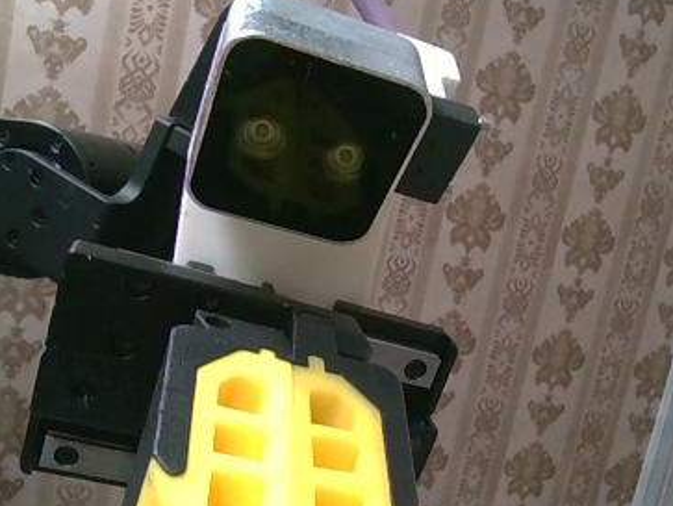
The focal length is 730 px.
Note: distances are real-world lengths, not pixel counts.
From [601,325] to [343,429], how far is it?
0.745m

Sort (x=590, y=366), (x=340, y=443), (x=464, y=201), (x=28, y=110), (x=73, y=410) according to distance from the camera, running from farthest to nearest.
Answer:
(x=590, y=366), (x=464, y=201), (x=28, y=110), (x=73, y=410), (x=340, y=443)

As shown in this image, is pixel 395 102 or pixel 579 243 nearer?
pixel 395 102

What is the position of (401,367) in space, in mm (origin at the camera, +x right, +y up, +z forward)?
(17, -30, 190)

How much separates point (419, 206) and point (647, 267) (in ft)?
0.964

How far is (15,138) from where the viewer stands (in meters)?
0.255

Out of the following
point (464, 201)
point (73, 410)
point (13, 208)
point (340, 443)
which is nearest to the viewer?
point (340, 443)

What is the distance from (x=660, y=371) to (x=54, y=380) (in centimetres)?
83.4

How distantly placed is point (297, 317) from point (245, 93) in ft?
0.168

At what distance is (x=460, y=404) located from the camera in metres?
0.785

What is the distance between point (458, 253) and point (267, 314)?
0.609 m

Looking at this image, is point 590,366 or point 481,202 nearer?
point 481,202

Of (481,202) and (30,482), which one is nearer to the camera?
(30,482)

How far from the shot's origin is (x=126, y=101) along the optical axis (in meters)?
0.643

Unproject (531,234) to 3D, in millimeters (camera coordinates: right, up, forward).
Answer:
(208, 19, 779)

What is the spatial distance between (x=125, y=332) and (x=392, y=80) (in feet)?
0.261

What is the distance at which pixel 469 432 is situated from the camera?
79.2 centimetres

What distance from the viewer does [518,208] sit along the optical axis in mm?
770

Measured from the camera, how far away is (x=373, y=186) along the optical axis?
0.162m

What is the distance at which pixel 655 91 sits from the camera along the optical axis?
0.799 metres

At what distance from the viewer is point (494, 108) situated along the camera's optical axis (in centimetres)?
74.6

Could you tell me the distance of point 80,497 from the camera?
0.676 meters

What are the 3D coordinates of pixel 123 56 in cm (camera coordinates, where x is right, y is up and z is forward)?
(-18.5, 17.0, 63.7)
